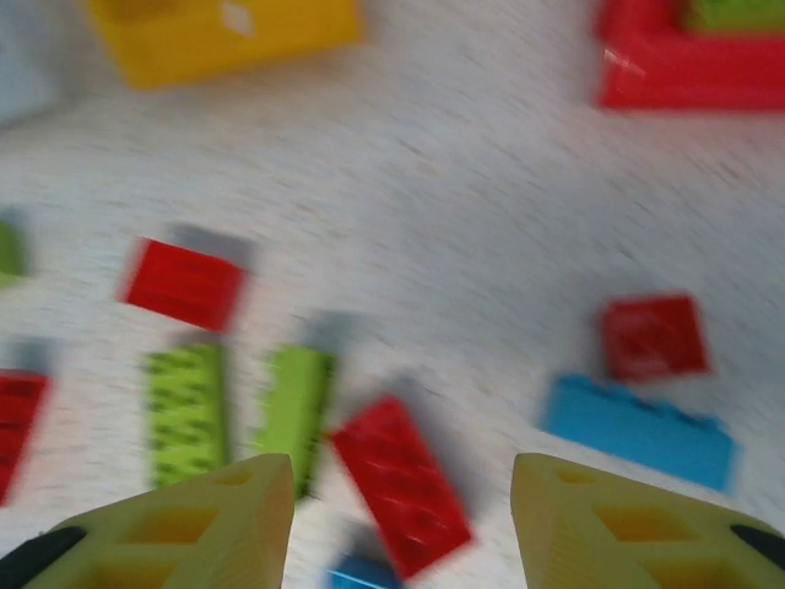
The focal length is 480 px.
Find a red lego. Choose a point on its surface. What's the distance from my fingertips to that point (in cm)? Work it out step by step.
Where the fingertips would meet: at (401, 477), depth: about 9.3 cm
Red lego: at (654, 334), depth: about 18.1 cm
Forward = object depth - fingertip depth = 18.1 - 9.3 = 8.8 cm
Right of the fingertips: about 9.7 cm
Down from the fingertips: about -2.1 cm
Distance = sqrt(forward^2 + right^2 + down^2) = sqrt(8.8^2 + 9.7^2 + (-2.1)^2) = 13.3 cm
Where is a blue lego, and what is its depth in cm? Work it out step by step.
Position in the image: (639, 428)
Edge pixels: (632, 462), (652, 404)
Size in the image = sqrt((652 - 632)^2 + (462 - 404)^2) = 61 px
True size: about 2.2 cm
Depth = focal length * true size / size in the image = 480 * 2.2 / 61 = 17.3 cm
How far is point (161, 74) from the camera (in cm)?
23.2
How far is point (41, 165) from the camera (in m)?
0.270
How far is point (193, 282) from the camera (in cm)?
21.6
